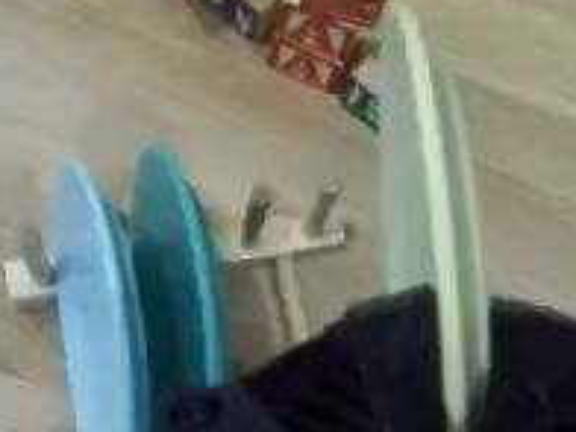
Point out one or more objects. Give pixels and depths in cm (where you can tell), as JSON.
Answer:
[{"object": "pale cream plate", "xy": [436, 230]}, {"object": "darker teal plate", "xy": [180, 289], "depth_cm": 32.7}, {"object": "light blue plate", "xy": [95, 330]}, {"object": "dish rack", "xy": [271, 239], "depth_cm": 43.9}]

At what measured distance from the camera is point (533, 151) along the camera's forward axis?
0.47 meters

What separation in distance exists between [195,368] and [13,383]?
0.408 feet

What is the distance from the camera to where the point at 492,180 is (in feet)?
1.51

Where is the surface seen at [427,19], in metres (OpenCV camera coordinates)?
(0.063, -0.088, 0.479)

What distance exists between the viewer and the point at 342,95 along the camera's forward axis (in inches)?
17.86

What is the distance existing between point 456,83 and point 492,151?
0.03 meters

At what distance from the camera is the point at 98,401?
1.202 feet

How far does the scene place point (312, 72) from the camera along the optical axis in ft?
1.47

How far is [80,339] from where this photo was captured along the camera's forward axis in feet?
1.28

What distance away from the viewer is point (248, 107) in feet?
1.50

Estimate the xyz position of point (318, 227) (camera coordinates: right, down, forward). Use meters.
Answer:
(0.013, 0.005, 0.435)

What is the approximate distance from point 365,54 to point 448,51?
59 millimetres

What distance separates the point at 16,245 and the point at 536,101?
0.23m

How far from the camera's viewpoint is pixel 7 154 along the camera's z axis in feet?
1.44
